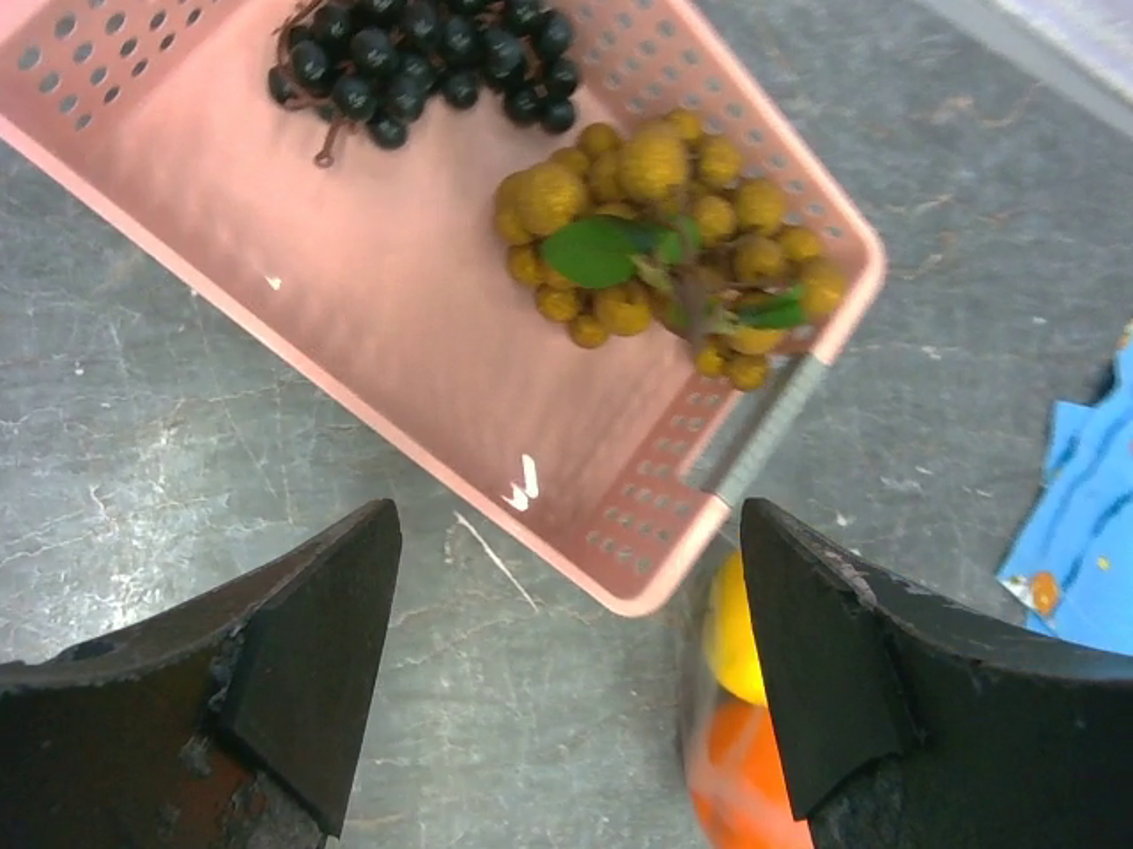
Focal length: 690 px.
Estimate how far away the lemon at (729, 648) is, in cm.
33.4
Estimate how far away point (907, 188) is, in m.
0.435
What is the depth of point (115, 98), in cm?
25.7
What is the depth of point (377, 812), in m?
0.327
